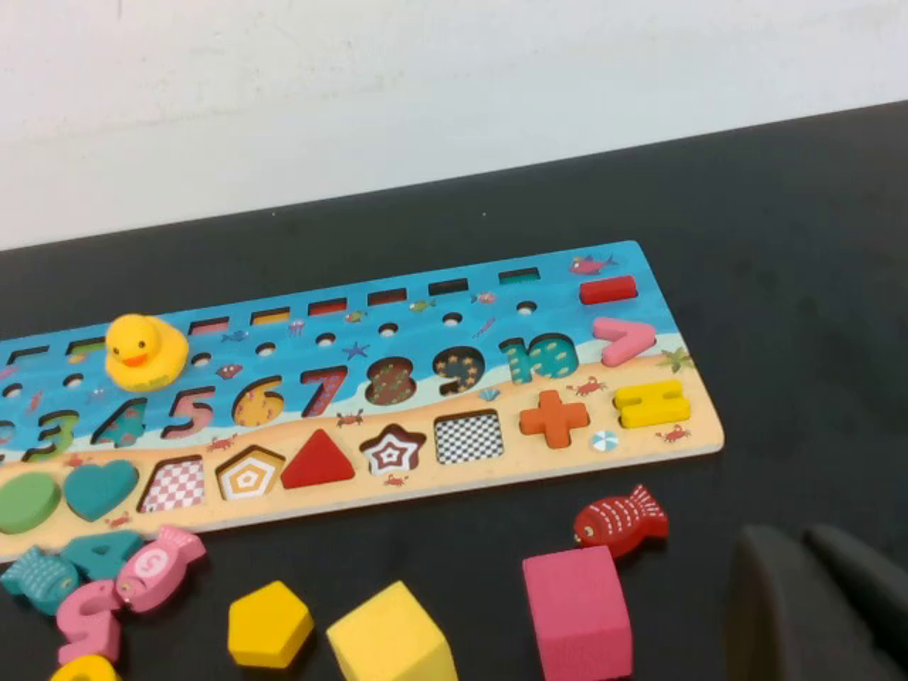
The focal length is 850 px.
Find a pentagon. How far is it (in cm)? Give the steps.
Pixel: (270, 623)
Endpoints: (229, 649), (308, 611)
Size in the image = √((308 − 229)² + (649 − 611)²) = 88 px
Physical size ≈ 3.4 cm
Depth = focal length × physical size / size in the image = 850 × 3.4 / 88 = 32.8 cm
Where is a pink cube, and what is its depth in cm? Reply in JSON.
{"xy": [576, 615], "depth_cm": 30.0}
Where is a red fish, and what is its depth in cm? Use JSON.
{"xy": [620, 519], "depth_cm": 36.9}
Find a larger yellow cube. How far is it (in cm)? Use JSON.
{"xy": [390, 640], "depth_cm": 31.3}
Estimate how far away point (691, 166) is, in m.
0.607
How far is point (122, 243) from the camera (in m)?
0.642
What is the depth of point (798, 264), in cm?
50.9
